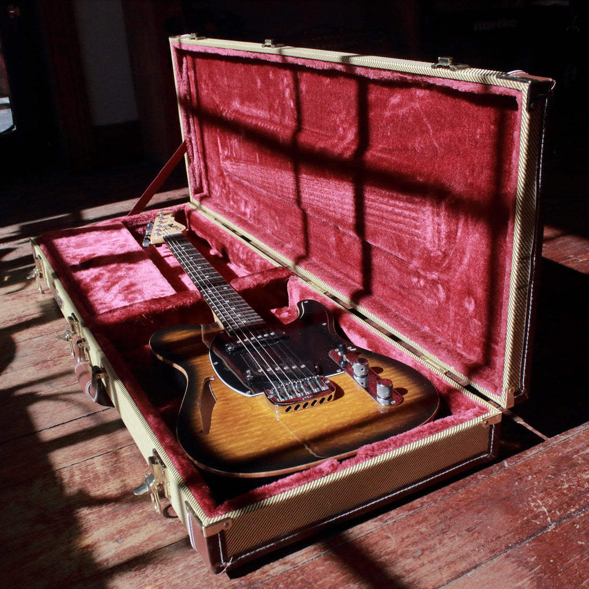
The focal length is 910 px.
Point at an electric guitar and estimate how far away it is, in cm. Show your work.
Location: (278, 380)
Opposite edges: (165, 329), (393, 435)
Size in the image = √((393 - 165)² + (435 - 329)²) = 251 px
Physical size ≈ 32.0 cm
Depth = focal length × physical size / size in the image = 910 × 32.0 / 251 = 116.0 cm
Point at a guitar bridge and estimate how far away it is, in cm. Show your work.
Location: (299, 395)
Opposite edges: (266, 402), (335, 388)
Size in the image = √((335 - 266)² + (402 - 388)²) = 70 px
Physical size ≈ 8.8 cm
Depth = focal length × physical size / size in the image = 910 × 8.8 / 70 = 114.4 cm
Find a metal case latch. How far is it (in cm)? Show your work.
Location: (155, 482)
Opposite edges: (155, 510), (156, 451)
Size in the image = √((156 - 155)² + (510 - 451)²) = 59 px
Physical size ≈ 7.0 cm
Depth = focal length × physical size / size in the image = 910 × 7.0 / 59 = 108.0 cm
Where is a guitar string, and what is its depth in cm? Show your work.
Location: (229, 311)
Opposite edges: (181, 242), (287, 393)
Size in the image = √((287 - 181)² + (393 - 242)²) = 184 px
Physical size ≈ 28.4 cm
Depth = focal length × physical size / size in the image = 910 × 28.4 / 184 = 140.5 cm
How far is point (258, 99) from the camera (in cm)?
152.4
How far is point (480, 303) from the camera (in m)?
1.16
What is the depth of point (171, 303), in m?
1.40
